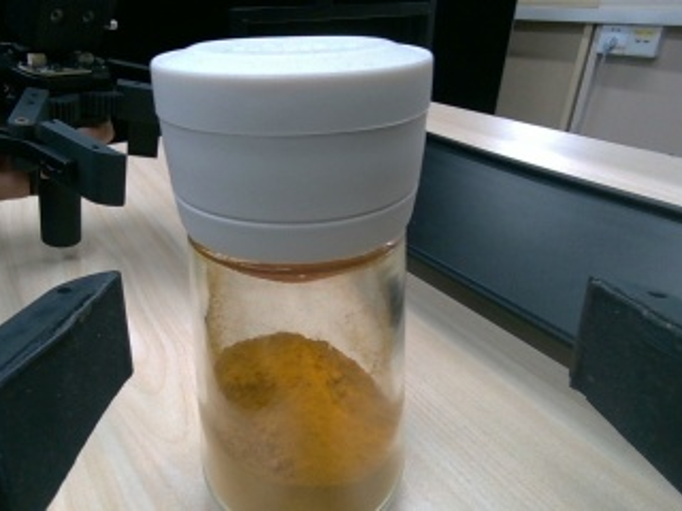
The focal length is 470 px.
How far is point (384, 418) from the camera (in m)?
0.135
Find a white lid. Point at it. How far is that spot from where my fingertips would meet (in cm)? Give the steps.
Where the fingertips would meet: at (340, 282), depth ≈ 11.2 cm
White lid: at (290, 111), depth ≈ 8.5 cm
Ahead = object depth − fingertip depth = 8.5 − 11.2 = -2.7 cm
Right of the fingertips ≈ -1.1 cm
Down from the fingertips ≈ -3.3 cm
Straight-line distance = √(ahead² + right² + down²) = √((-2.7)² + (-1.1)² + (-3.3)²) = 4.4 cm
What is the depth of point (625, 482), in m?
0.175
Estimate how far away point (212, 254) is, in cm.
10.9
